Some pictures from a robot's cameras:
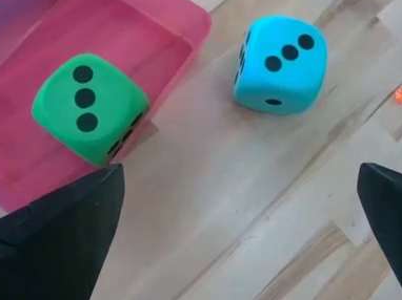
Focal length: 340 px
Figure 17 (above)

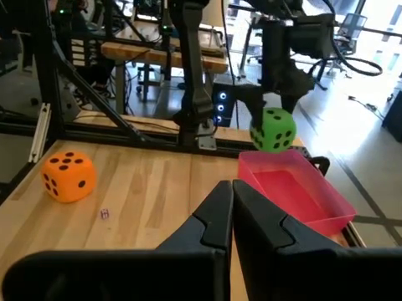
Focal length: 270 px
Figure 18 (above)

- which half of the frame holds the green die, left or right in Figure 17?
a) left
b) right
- a
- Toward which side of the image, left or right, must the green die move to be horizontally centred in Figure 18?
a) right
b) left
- b
